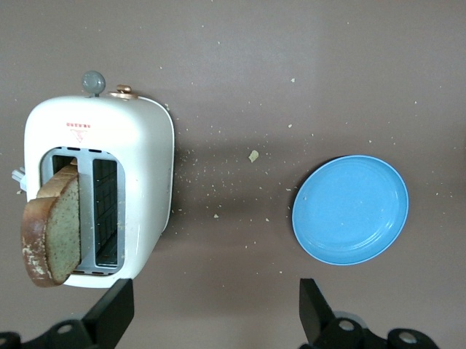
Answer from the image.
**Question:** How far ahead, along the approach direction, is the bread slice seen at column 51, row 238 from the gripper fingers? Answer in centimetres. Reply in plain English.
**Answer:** Projected onto the approach axis, the distance from the fingertips to the bread slice seen at column 51, row 238 comes to 9.1 cm.

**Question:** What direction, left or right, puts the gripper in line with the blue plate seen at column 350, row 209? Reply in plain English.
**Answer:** Measured against the claw, the blue plate seen at column 350, row 209 lies right.

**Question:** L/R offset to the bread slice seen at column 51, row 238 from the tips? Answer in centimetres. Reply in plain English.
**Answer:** Centering the tool tip on the bread slice seen at column 51, row 238 calls for a sideways translation of 15.8 cm to the left.

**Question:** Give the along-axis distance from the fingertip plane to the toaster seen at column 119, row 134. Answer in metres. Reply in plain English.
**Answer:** The along-axis distance from the fingertips to the toaster seen at column 119, row 134 works out to 0.130 m.

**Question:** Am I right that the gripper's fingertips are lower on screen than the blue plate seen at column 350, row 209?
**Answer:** Yes.

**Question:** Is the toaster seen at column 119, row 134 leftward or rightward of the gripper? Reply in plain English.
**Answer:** In this image, the toaster seen at column 119, row 134 sits on the gripper's left.

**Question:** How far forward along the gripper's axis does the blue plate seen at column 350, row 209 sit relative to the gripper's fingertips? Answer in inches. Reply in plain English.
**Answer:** The approach depth from the fingertips to the blue plate seen at column 350, row 209 is about 12.8 in.

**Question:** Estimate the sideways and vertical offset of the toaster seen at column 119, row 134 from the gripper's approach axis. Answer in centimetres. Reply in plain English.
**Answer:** Aligning the claw with the toaster seen at column 119, row 134 in the gripper frame takes 10.8 cm to the left and 9.5 cm up.

